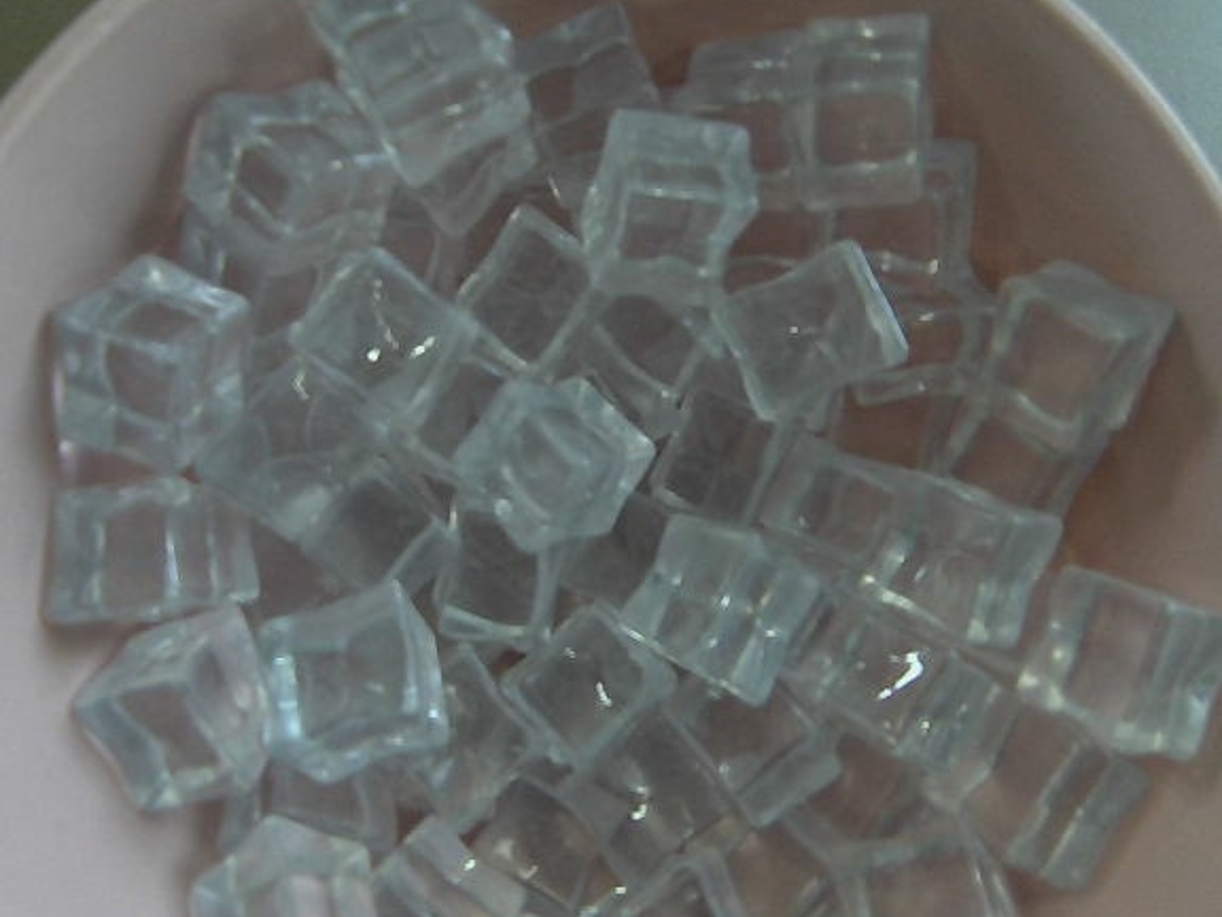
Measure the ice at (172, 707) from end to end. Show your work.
Physical span ≈ 2.8 cm
Edges: (150, 629), (199, 798)
Apparent span = sqrt((199 - 150)^2 + (798 - 629)^2) = 176 px
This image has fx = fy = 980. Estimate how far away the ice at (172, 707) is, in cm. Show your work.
Depth = focal length * physical span / apparent span = 980 * 2.8 / 176 = 15.6 cm
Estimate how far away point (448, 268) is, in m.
0.171
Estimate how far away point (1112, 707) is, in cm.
15.9
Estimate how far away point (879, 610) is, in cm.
16.9
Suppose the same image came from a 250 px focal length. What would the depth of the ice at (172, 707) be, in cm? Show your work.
Depth = focal length * physical span / apparent span = 250 * 2.8 / 176 = 4.0 cm
